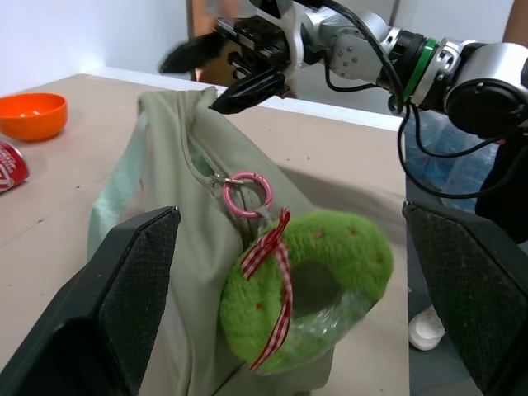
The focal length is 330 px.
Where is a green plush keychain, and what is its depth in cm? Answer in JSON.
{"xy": [340, 257], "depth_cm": 14.1}
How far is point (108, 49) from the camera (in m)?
0.88
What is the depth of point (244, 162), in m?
0.19
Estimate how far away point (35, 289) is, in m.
0.28
